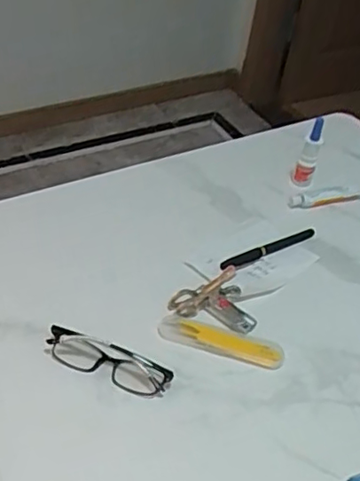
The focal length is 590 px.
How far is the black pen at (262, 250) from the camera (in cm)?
73.4
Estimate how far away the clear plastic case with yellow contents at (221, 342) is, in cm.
63.5
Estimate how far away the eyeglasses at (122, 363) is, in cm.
60.5
